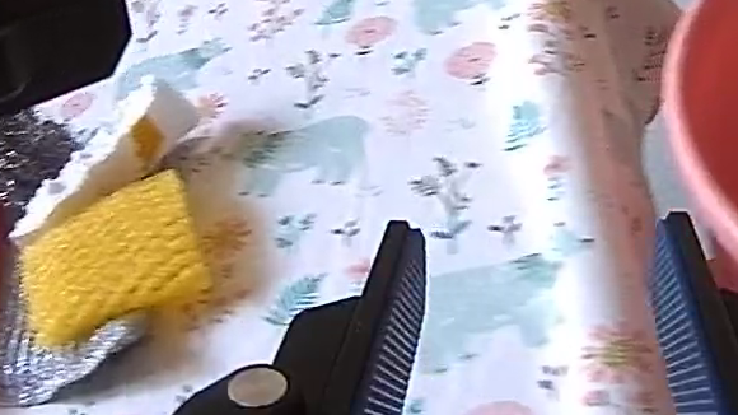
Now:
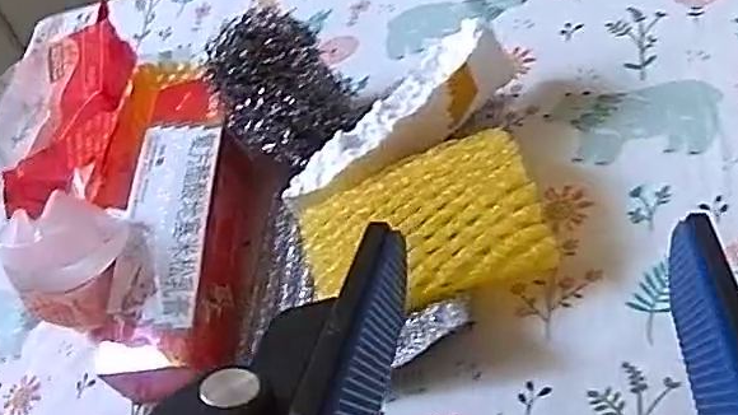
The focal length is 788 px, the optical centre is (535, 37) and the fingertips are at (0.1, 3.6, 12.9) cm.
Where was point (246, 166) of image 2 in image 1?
out of view
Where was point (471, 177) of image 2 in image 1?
[141, 214]
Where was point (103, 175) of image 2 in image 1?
out of view
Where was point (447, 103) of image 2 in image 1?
[134, 150]
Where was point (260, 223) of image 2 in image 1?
[4, 259]
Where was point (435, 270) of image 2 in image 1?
[108, 294]
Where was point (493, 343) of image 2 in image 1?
[165, 353]
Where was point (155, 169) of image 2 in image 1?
out of view
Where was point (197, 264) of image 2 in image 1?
out of view
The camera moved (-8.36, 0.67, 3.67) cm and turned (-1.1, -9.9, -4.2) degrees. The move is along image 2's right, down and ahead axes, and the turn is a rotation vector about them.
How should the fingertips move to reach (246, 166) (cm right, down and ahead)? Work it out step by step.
Same point in image 1: out of view, so can't triangulate
Estimated depth ≈ 29.1 cm
Right of the camera ≈ -11.3 cm
Down from the camera ≈ 5.0 cm
Offset = (right, down, depth) − fingertips = (-11.3, 5.0, 29.1) − (0.1, 3.6, 12.9) = (-11.4, 1.4, 16.2) cm
Would the fingertips close on that exact spot? no
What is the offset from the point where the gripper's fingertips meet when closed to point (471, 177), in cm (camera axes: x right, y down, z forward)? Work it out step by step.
Same point in image 1: (141, 214)
Lens distortion: too large to triangulate
Estimated depth ≈ 25.1 cm
Right of the camera = (x − centre x) × depth ÷ focal length = (471 − 535) × 25.1 ÷ 788 = -2.0 cm
Down from the camera = (y − centre y) × depth ÷ focal length = (177 − 37) × 25.1 ÷ 788 = 4.5 cm
Offset = (right, down, depth) − fingertips = (-2.0, 4.5, 25.1) − (0.1, 3.6, 12.9) = (-2.1, 0.9, 12.2) cm
Would the fingertips close on that exact spot? no
